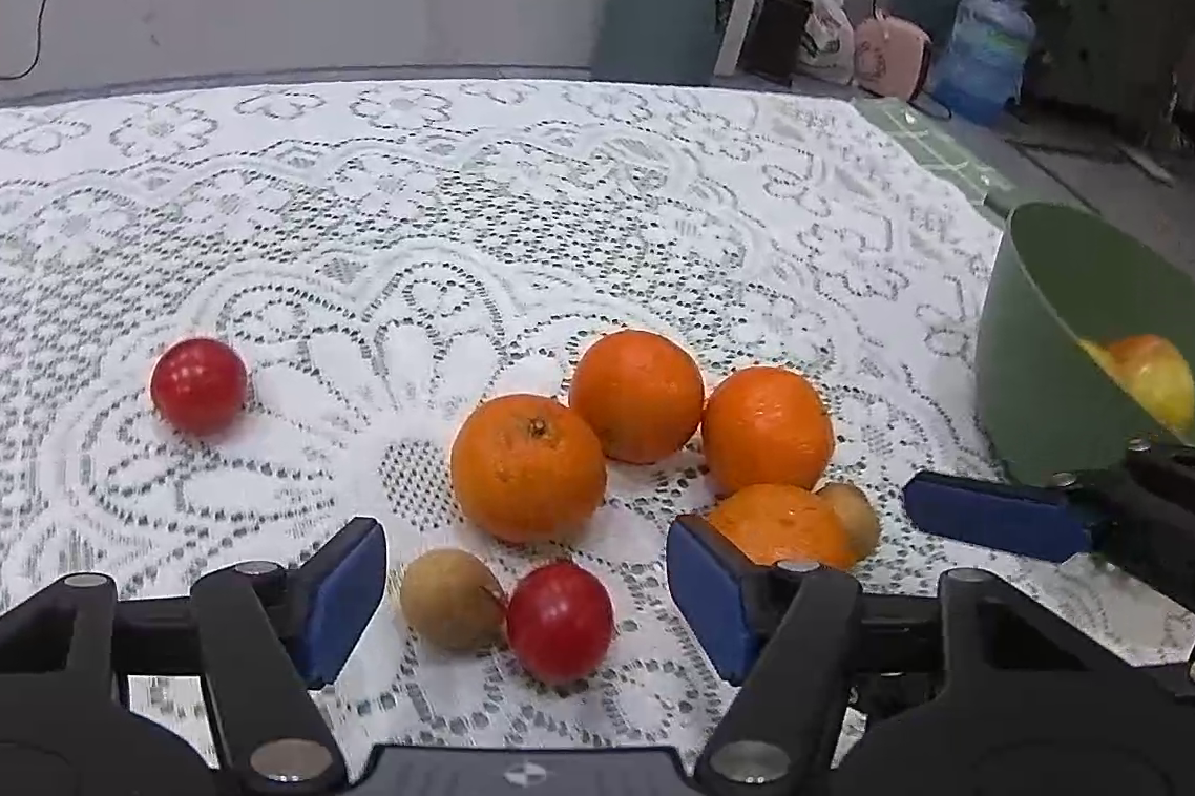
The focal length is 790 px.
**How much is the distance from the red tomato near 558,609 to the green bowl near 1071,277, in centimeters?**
33.4 cm

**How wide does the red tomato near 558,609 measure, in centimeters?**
2.9 cm

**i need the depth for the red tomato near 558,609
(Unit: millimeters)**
191 mm

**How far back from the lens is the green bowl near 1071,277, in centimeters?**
34.0 cm

